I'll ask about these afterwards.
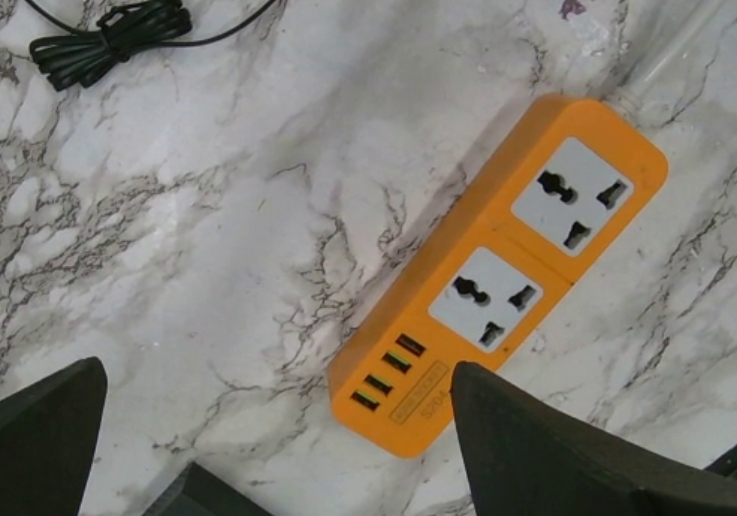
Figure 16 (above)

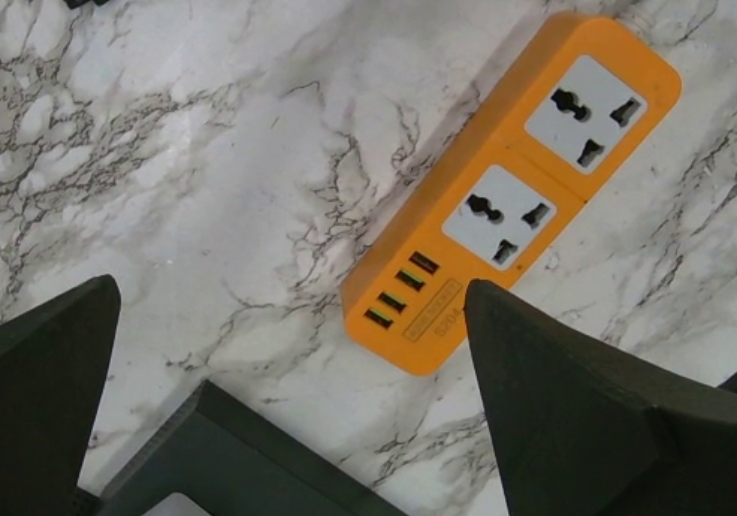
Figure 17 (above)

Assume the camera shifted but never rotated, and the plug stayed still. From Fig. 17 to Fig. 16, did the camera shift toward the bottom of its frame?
No.
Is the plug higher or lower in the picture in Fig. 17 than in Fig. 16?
Higher.
